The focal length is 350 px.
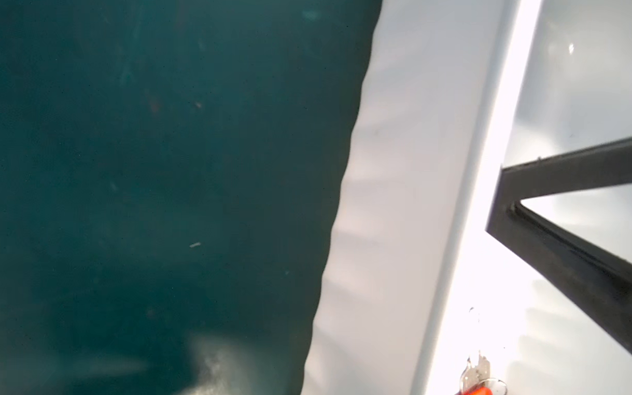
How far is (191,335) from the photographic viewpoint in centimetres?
10.4

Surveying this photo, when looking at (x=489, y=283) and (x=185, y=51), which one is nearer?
(x=185, y=51)

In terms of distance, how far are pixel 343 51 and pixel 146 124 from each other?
0.212ft

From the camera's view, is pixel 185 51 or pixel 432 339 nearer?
pixel 432 339

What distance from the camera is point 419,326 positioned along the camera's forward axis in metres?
0.066

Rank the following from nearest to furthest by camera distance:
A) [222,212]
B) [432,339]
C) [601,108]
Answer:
[432,339] → [222,212] → [601,108]

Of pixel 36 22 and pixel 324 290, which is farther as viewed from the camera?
pixel 324 290

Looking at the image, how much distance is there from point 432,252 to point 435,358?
0.019 m

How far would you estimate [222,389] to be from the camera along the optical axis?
0.110 metres

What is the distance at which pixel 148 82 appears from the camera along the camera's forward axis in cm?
9.5

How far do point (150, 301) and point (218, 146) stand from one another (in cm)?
4.5

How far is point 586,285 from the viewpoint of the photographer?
91 millimetres

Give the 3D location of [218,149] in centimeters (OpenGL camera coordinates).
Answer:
(-2.8, 1.2, -10.4)

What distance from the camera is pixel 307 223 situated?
12.0cm

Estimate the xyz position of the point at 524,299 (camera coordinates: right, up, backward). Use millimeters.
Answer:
(115, -53, -181)

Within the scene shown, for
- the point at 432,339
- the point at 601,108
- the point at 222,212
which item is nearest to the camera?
the point at 432,339

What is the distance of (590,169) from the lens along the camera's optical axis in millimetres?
98

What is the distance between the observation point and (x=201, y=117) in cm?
10.1

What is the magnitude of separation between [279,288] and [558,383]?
15.6 centimetres

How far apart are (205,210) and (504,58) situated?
0.081 meters

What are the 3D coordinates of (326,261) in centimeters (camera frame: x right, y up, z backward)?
(0.4, -2.2, -12.6)

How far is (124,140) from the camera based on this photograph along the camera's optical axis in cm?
9.3

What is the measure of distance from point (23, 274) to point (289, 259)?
0.069m
